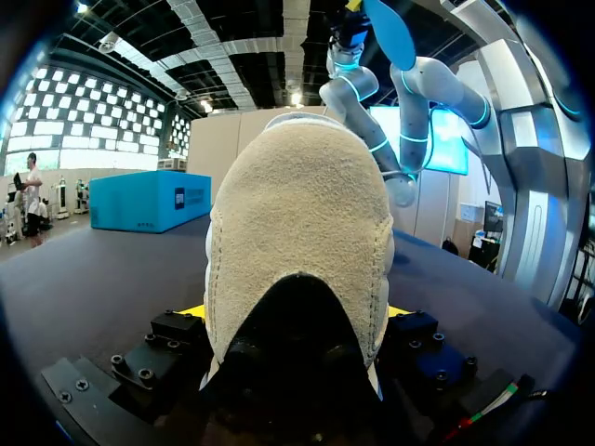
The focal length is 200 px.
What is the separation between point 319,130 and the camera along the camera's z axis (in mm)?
63

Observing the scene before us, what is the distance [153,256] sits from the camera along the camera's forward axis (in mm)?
240

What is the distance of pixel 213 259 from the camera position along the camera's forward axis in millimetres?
63

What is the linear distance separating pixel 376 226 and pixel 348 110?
21.29 inches

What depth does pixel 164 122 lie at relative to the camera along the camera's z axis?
4410 mm

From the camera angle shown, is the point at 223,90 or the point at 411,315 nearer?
the point at 411,315

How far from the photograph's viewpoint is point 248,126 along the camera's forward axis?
2.231 m

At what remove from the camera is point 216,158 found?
237.3 cm

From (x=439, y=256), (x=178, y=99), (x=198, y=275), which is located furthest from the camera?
(x=178, y=99)

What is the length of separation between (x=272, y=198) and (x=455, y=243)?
3.085 meters

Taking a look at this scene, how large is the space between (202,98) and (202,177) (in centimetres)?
577.8

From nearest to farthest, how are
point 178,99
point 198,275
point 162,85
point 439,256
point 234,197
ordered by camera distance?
point 234,197 → point 198,275 → point 439,256 → point 162,85 → point 178,99

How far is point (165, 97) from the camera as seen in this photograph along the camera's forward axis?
3918 millimetres

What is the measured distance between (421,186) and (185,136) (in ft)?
21.324

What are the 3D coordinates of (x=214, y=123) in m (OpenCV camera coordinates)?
(-1.115, -1.428, 2.249)

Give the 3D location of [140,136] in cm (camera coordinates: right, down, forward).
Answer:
(-447.4, -264.1, 388.5)

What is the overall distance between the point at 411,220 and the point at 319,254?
2.631m

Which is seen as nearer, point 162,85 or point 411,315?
point 411,315

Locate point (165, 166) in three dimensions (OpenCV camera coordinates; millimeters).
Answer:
(-2865, -1331, 3466)

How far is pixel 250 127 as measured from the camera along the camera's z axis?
2231 millimetres

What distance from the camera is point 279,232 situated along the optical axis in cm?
6.0

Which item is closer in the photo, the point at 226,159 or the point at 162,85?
the point at 226,159

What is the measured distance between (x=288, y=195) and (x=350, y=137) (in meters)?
0.032
